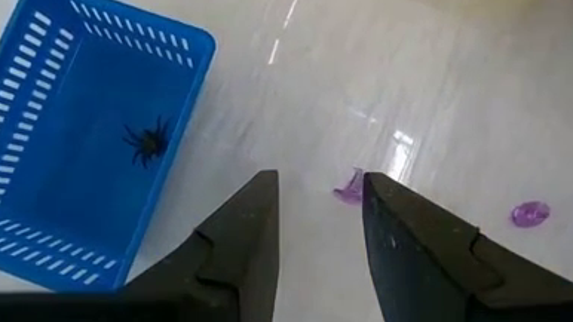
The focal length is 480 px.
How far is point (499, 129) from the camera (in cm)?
31.1
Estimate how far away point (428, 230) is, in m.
0.076
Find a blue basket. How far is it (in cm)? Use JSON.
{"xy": [42, 199], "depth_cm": 30.0}
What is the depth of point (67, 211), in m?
0.299
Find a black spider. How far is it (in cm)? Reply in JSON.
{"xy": [150, 141], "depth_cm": 30.6}
